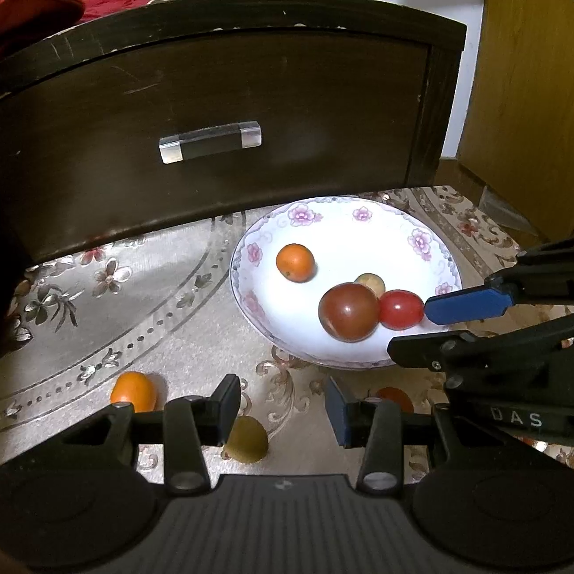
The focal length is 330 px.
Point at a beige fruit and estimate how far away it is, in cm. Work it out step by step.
Location: (369, 283)
Opposite edges: (361, 274), (384, 291)
Size in pixels = √((384 - 361)² + (291 - 274)²) = 29 px
Physical size ≈ 2.2 cm
Depth = focal length · physical size / size in pixels = 330 · 2.2 / 29 = 25.0 cm
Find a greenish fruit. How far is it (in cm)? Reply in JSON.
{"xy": [246, 439], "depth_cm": 17.6}
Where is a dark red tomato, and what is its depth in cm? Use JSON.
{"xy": [349, 311], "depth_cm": 20.8}
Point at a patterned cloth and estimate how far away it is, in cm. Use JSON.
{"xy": [103, 309], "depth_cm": 26.2}
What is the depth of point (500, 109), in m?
0.58
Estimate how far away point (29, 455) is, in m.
0.05
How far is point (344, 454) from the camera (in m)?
0.19
